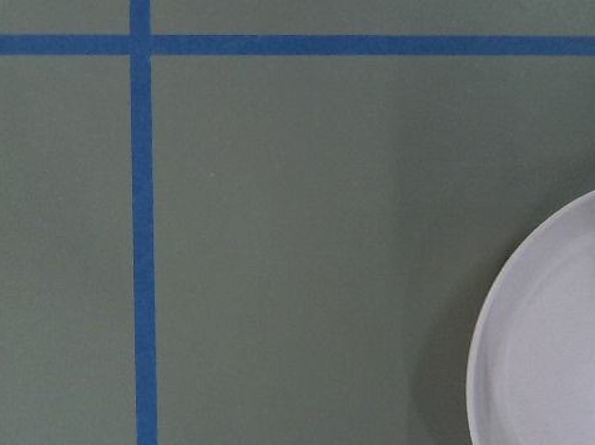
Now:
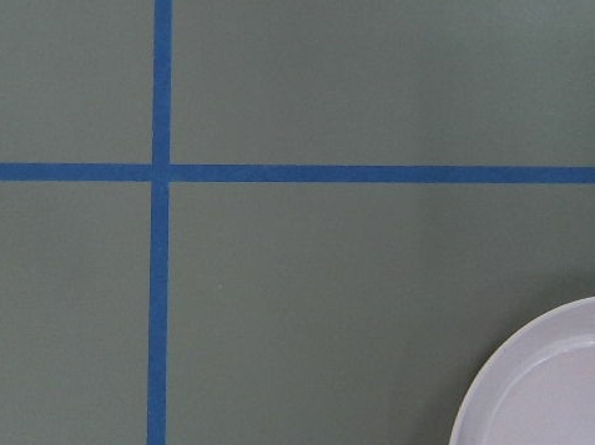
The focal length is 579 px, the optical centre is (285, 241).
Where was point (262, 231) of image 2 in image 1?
[258, 112]
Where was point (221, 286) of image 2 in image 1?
[213, 174]
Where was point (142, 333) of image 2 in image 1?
[126, 227]
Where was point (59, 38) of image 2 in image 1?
out of view
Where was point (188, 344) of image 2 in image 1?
[178, 239]
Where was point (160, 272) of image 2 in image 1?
[143, 159]
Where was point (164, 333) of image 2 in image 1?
[149, 227]
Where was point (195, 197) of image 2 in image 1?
[180, 73]
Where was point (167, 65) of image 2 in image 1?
out of view
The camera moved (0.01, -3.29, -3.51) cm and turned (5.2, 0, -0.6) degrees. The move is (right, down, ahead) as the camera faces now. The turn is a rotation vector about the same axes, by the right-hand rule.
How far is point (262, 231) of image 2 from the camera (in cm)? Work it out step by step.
Same point in image 1: (258, 112)
Lens distortion: small
Without the rotation = (258, 112) rotated by (-5.2, 0, 0.6) degrees = (259, 166)
Disparity in y = 166 − 231 = -65 px
Pixels from centre = 166 − 241 = -75 px
Depth = (focal length × move down − pixels from centre × move ahead) / disparity = (579 × (-3.29) − (-75) × (-3.51)) / (-65) = (-1904.91 − 263.25) / (-65) = -2168.16 / (-65) = 33.4 cm
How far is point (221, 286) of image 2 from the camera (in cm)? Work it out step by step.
Same point in image 1: (213, 174)
Lens distortion: small
Without the rotation = (213, 174) rotated by (-5.2, 0, 0.6) degrees = (214, 226)
Disparity in y = 226 − 286 = -60 px
Pixels from centre = 226 − 241 = -15 px
Depth = (focal length × move down − pixels from centre × move ahead) / disparity = (579 × (-3.29) − (-15) × (-3.51)) / (-60) = (-1904.91 − 52.65) / (-60) = -1957.56 / (-60) = 32.6 cm
